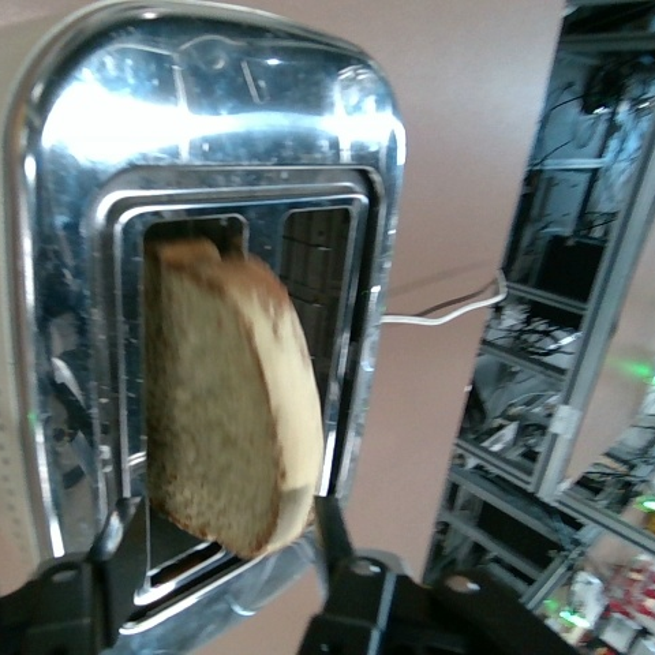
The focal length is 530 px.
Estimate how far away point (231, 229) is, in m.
0.168
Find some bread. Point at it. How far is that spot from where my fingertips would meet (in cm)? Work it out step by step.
Where the fingertips would meet: pixel (229, 521), depth ≈ 16.4 cm
Bread: pixel (220, 410), depth ≈ 16.2 cm
Ahead = object depth − fingertip depth = 16.2 − 16.4 = -0.2 cm
Right of the fingertips ≈ -0.3 cm
Down from the fingertips ≈ -3.5 cm
Straight-line distance = √(ahead² + right² + down²) = √((-0.2)² + (-0.3)² + (-3.5)²) = 3.5 cm
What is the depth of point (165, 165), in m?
0.141
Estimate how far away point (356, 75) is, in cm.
17.3
